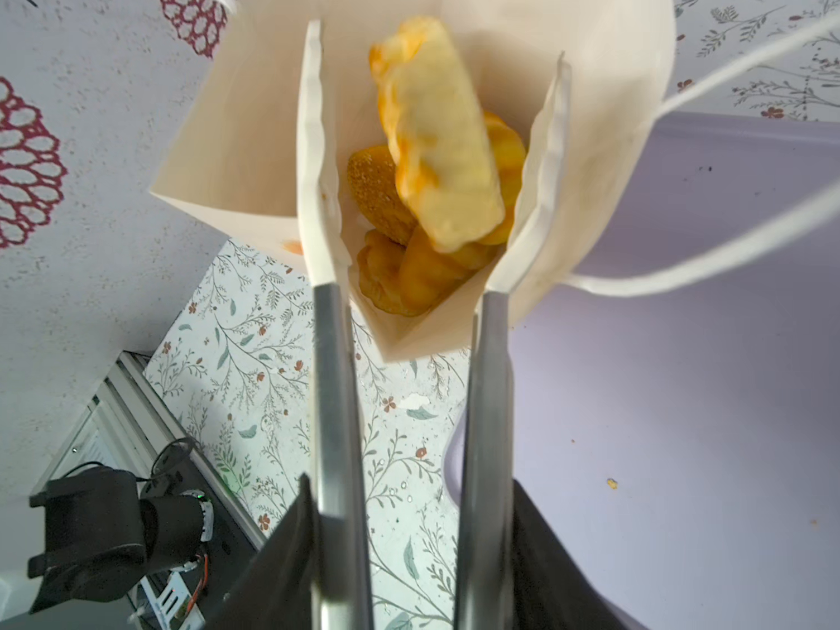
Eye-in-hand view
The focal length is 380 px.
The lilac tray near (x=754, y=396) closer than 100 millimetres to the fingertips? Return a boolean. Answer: False
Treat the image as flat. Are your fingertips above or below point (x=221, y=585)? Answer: Above
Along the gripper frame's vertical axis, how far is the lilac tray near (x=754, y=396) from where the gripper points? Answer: 93 millimetres down
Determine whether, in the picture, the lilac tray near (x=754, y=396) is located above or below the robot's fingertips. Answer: Above
